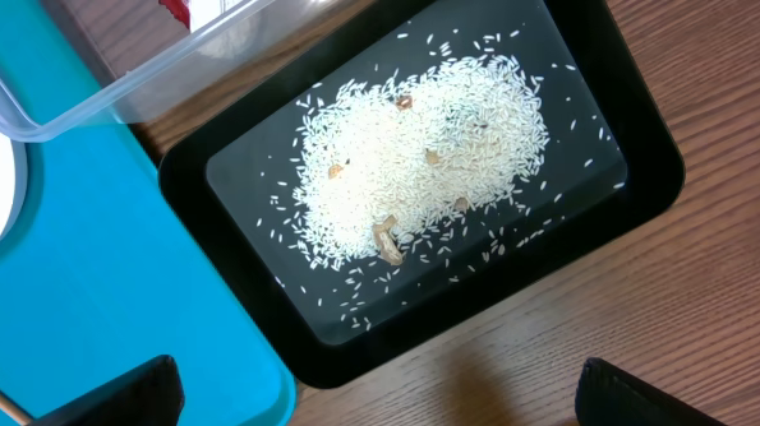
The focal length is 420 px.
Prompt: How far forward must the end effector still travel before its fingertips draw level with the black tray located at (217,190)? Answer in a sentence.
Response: Ignoring sideways offset, the black tray located at (217,190) is ahead of the fingertips along the approach axis by 20.6 cm.

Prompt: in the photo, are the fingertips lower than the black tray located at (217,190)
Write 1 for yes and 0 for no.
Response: 1.

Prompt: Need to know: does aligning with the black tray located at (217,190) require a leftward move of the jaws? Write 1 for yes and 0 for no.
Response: 1

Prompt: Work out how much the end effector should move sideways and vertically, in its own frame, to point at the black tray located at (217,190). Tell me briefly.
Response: It's 11.5 cm left and 2.7 cm down.

